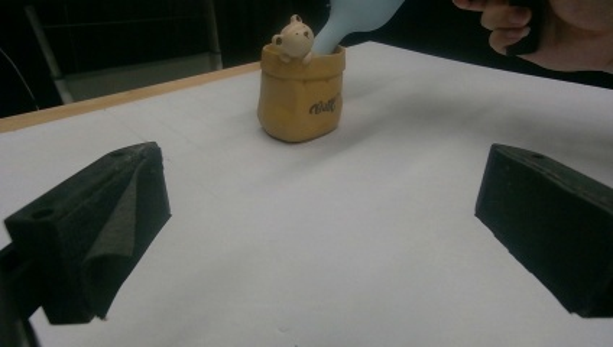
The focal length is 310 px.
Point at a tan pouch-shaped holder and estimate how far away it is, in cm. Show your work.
Location: (301, 90)
Edge pixels: (260, 90), (340, 95)
Size in pixels = √((340 − 260)² + (95 − 90)²) = 80 px
Actual size ≈ 7.3 cm
Distance = focal length × actual size ÷ size in pixels = 310 × 7.3 ÷ 80 = 28.3 cm
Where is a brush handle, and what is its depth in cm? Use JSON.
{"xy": [526, 46], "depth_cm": 28.0}
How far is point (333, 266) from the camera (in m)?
0.178
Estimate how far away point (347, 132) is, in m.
0.320
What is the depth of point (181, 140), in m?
0.294
